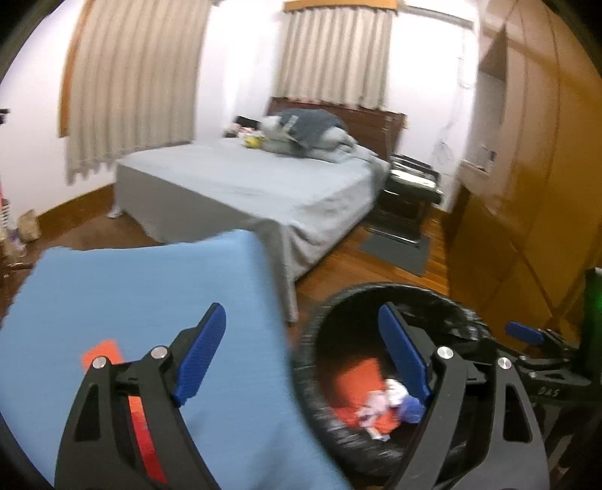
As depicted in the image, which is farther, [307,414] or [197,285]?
[197,285]

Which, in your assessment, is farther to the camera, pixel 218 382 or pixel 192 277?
pixel 192 277

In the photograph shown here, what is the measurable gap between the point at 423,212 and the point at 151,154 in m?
2.452

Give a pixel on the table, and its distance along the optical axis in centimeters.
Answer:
(131, 293), 30.1 centimeters

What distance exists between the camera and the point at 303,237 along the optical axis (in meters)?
0.911

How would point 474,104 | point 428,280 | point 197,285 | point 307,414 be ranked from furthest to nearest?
point 474,104 > point 428,280 > point 197,285 > point 307,414

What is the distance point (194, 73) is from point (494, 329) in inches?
130.63

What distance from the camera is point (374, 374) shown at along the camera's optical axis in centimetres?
36.6

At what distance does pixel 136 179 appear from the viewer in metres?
1.213

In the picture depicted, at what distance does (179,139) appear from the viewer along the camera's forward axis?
2.241m

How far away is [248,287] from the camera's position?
1.226ft

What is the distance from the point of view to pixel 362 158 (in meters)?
2.081

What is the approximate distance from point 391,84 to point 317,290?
2.404 m

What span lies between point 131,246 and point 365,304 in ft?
4.925

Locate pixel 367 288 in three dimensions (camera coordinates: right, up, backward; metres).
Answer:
(0.108, -0.071, -0.382)

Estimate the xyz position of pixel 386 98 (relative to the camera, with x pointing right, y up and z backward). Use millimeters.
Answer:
(933, 1667, -2103)

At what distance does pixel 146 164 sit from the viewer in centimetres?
120.4

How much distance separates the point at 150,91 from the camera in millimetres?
1598
